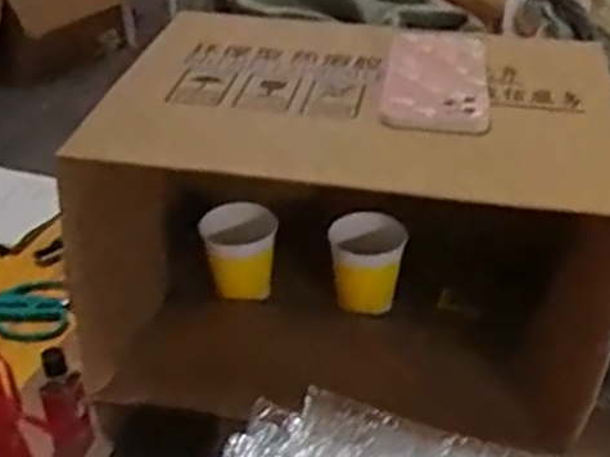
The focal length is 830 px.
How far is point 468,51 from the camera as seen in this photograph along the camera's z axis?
0.718 m

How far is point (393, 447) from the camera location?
2.002 ft

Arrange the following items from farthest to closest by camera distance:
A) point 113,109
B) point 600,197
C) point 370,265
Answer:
point 370,265
point 113,109
point 600,197

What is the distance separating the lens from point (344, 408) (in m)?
0.616

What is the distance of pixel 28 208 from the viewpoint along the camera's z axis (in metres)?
1.157

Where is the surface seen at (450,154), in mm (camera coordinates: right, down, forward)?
(105, -53, 591)

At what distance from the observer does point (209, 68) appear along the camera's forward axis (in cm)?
70.2

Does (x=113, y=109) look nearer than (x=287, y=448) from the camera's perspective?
No

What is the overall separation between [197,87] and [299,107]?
8.5 centimetres

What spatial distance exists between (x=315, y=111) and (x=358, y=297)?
0.220 metres

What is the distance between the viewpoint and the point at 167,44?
74.9cm

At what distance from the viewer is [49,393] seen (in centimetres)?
66.4

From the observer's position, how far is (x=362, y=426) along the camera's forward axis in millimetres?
613

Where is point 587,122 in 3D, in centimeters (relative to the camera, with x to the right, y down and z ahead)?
(21.7, -8.1, 62.5)

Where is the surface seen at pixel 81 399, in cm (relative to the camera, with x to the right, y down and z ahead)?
(-18.0, 13.8, 67.8)

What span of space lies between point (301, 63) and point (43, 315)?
1.208 ft

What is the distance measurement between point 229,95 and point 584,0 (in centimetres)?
100.6

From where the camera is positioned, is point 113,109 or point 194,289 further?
point 194,289

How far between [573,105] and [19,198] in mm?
768

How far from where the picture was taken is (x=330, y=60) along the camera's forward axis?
726 millimetres

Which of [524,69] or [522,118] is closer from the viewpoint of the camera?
[522,118]

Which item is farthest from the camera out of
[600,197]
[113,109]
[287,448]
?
[113,109]

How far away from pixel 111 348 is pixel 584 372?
400 millimetres
